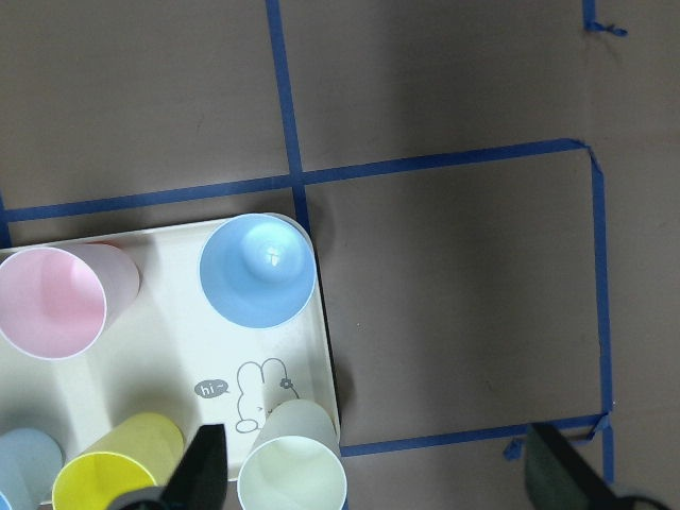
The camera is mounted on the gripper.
### Check: point (100, 129) nearer than 60 cm to camera?
yes

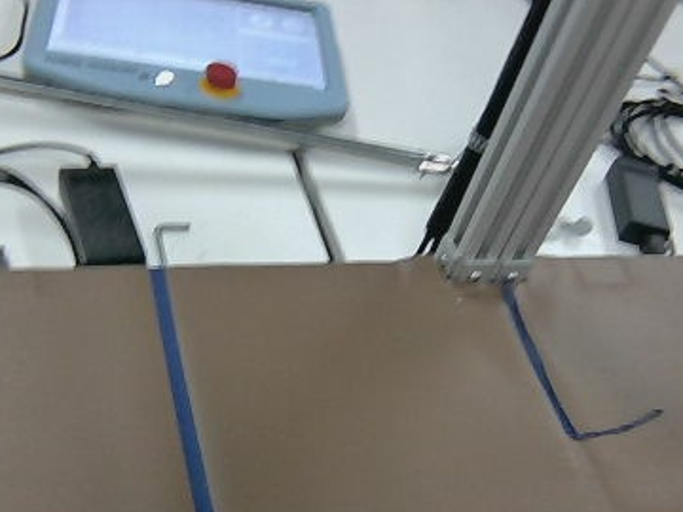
### Check: point (463, 50) nearer than 260 cm to camera?
yes

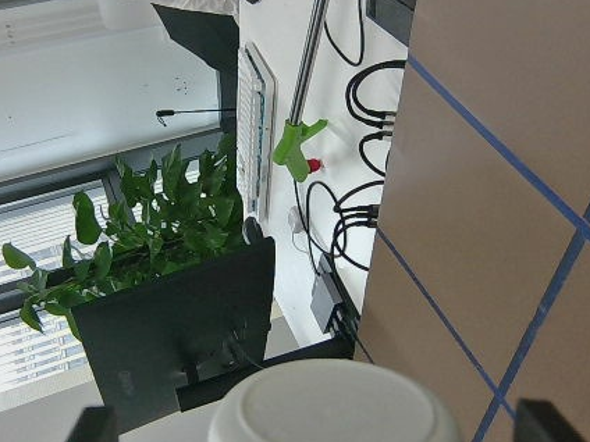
### Check: point (433, 353) nearer than 40 cm to camera?
no

